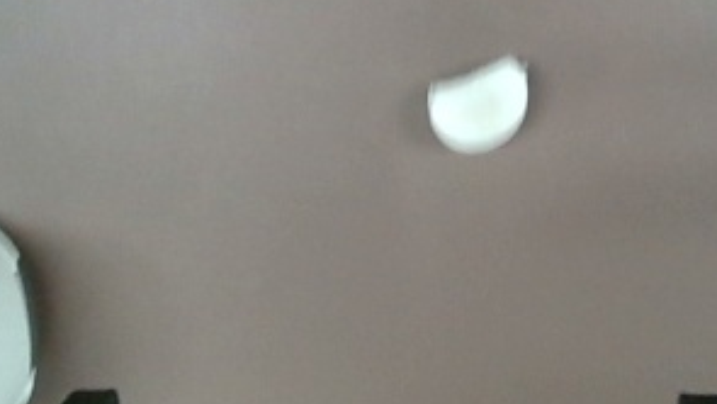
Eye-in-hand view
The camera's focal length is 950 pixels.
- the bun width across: 6 centimeters.
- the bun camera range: 56 centimeters.
